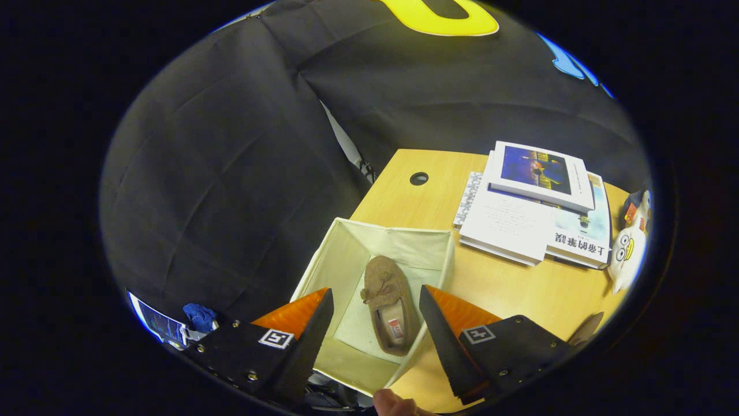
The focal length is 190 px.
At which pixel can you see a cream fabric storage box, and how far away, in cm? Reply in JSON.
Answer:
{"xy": [346, 253], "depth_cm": 33.0}

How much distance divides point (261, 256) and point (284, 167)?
17.85 inches

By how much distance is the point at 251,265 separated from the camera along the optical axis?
67.5 centimetres

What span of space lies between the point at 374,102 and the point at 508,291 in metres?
0.764

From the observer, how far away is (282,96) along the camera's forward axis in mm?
565

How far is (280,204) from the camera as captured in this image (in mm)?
736

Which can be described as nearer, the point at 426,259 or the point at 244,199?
the point at 426,259

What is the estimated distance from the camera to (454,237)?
383 mm

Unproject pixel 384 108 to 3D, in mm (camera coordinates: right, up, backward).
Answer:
(33, 451, -596)

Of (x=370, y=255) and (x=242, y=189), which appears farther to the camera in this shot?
(x=242, y=189)

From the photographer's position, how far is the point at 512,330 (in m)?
0.057

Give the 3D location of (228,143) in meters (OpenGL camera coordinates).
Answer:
(-0.541, 0.304, -0.492)

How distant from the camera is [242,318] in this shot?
641 millimetres

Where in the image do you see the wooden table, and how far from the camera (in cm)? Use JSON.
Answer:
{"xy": [508, 289], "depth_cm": 26.3}

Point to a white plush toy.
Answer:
(629,245)

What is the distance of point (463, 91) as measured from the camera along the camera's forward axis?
1.268 ft

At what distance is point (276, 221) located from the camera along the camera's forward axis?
74.0cm

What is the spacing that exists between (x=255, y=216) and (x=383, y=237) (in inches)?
24.47

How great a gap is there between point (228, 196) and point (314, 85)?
0.649 metres
